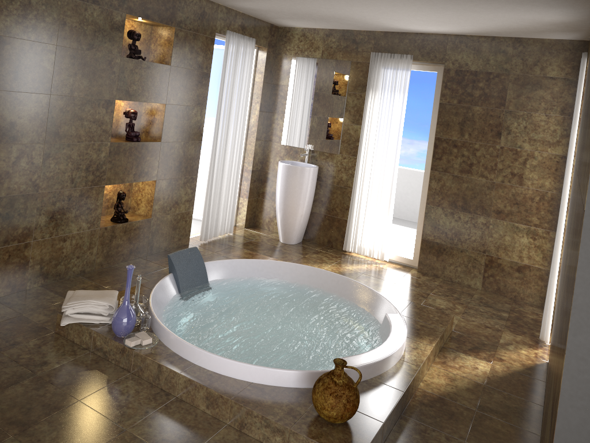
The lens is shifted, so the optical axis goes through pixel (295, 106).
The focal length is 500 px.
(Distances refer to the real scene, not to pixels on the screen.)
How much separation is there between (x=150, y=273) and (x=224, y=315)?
110 centimetres

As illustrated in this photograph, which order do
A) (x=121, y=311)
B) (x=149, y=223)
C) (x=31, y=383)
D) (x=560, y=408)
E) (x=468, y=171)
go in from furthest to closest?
(x=468, y=171), (x=149, y=223), (x=121, y=311), (x=31, y=383), (x=560, y=408)

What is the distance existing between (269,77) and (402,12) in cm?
219

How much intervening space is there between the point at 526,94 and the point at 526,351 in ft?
7.50

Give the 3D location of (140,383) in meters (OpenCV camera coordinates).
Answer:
(-0.83, 1.48, 2.67)

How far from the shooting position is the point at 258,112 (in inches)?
237

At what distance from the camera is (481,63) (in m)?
5.00

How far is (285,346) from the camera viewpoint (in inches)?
122

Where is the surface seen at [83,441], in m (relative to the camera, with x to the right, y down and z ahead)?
(-0.93, 1.47, 2.19)

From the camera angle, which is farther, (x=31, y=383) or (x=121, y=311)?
(x=121, y=311)

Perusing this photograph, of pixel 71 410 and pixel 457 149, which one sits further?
pixel 457 149

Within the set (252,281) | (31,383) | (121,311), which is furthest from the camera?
(252,281)

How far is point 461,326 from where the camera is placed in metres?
3.96

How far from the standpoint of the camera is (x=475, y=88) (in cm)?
502

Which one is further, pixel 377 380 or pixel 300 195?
pixel 300 195

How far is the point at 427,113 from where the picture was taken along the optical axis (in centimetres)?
2017

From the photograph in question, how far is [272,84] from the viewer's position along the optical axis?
6.18m

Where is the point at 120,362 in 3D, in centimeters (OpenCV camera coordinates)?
(-98, 143, 280)

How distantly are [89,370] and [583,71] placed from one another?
3.88 metres

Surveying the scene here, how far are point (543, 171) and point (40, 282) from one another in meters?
4.40

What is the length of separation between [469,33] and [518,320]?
266 cm

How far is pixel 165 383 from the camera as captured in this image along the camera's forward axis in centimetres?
263

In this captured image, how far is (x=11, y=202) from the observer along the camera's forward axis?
344 cm
